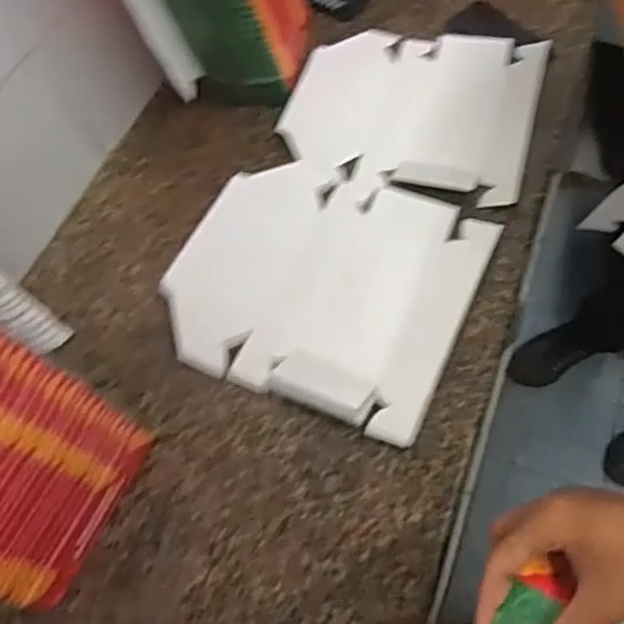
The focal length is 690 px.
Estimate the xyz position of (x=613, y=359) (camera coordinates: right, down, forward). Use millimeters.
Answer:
(666, 109, 1466)

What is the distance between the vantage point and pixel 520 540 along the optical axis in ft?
1.381

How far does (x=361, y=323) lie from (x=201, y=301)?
0.185m

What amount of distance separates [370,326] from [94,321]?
32.2 centimetres

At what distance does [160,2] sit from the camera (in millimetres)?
832

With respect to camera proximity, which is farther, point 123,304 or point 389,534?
point 123,304

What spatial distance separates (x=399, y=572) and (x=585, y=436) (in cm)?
94.1

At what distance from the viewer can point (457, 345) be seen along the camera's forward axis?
76.8 centimetres

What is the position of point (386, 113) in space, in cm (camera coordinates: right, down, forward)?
(10.4, -27.9, 94.2)

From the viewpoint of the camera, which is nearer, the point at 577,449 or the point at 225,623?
the point at 225,623

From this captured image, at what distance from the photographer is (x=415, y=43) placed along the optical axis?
984mm

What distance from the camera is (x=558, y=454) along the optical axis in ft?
4.922

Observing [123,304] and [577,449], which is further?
[577,449]

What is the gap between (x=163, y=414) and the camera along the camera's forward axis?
84.4 cm

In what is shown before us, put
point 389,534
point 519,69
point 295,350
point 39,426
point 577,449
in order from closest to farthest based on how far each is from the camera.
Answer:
point 39,426 → point 389,534 → point 295,350 → point 519,69 → point 577,449

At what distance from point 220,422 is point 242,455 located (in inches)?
1.77

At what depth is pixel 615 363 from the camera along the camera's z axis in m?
1.465

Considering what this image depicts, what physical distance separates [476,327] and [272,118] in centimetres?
42.1

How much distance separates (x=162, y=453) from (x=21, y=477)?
185mm

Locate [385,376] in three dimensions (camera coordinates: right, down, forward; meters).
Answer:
(0.083, 0.069, 0.768)

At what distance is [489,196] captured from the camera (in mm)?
845

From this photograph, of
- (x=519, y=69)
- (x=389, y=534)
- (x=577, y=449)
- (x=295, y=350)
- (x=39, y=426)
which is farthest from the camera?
(x=577, y=449)

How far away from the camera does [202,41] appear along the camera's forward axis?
2.977ft
